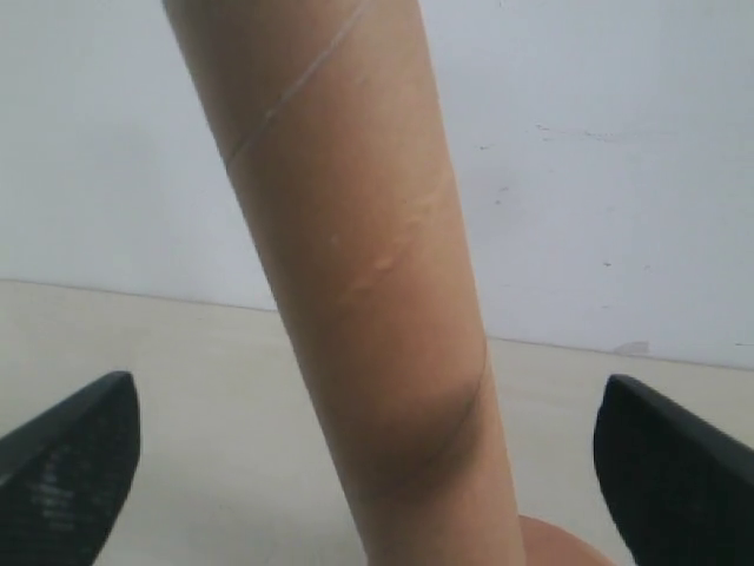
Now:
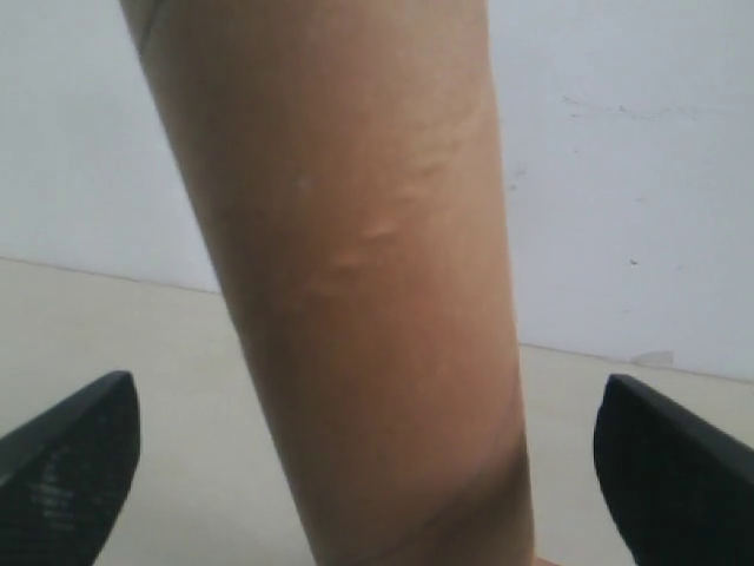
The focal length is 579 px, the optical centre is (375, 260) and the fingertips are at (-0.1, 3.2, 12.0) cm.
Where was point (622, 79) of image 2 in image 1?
[585, 108]
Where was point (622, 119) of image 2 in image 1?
[588, 142]
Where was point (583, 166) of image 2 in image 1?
[556, 182]
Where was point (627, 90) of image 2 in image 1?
[590, 116]
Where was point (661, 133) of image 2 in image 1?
[622, 153]
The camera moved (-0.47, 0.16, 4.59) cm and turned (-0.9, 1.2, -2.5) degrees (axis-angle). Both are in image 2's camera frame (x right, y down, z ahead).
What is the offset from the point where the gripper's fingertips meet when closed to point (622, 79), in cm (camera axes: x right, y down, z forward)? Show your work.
Match in image 1: (585, 108)
Lens distortion: small
With the camera's turn undone = (585, 108) rotated by (0.9, -1.2, 2.5) degrees = (579, 108)
Shift in x = 579 − 622 = -43 px
Pixels from centre = 579 − 375 = 204 px
Depth = (focal length × move right − pixels from centre × move ahead) / shift = (579 × (-0.47) − 204 × 4.59) / (-43) = (-272.13 − 936.36) / (-43) = -1208.49 / (-43) = 28.1 cm
Right of the camera = (x − centre x) × depth / focal length = (622 − 375) × 28.1 / 579 = 12.0 cm
Down from the camera = (y − centre y) × depth / focal length = (79 − 260) × 28.1 / 579 = -8.8 cm
Offset = (right, down, depth) − fingertips = (12.0, -8.8, 28.1) − (-0.1, 3.2, 12.0) = (12.1, -12.0, 16.1) cm
Between the fingers? no
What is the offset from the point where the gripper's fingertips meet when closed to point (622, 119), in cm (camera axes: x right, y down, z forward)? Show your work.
Match in image 1: (588, 142)
Lens distortion: small
With the camera's turn undone = (588, 142) rotated by (0.9, -1.2, 2.5) degrees = (580, 143)
Shift in x = 580 − 622 = -42 px
Pixels from centre = 580 − 375 = 205 px
Depth = (focal length × move right − pixels from centre × move ahead) / shift = (579 × (-0.47) − 205 × 4.59) / (-42) = (-272.13 − 940.95) / (-42) = -1213.08 / (-42) = 28.9 cm
Right of the camera = (x − centre x) × depth / focal length = (622 − 375) × 28.9 / 579 = 12.3 cm
Down from the camera = (y − centre y) × depth / focal length = (119 − 260) × 28.9 / 579 = -7.0 cm
Offset = (right, down, depth) − fingertips = (12.3, -7.0, 28.9) − (-0.1, 3.2, 12.0) = (12.4, -10.2, 16.9) cm
Between the fingers? no
